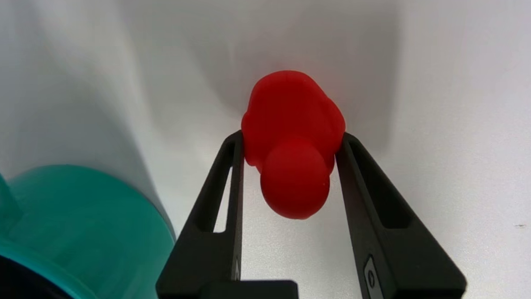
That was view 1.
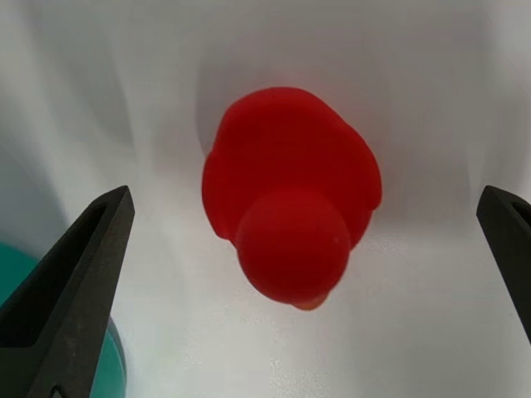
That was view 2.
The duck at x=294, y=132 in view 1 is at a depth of 10.1 cm.
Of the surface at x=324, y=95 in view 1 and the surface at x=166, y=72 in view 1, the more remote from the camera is the surface at x=166, y=72 in view 1.
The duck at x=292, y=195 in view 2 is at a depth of 10.4 cm.
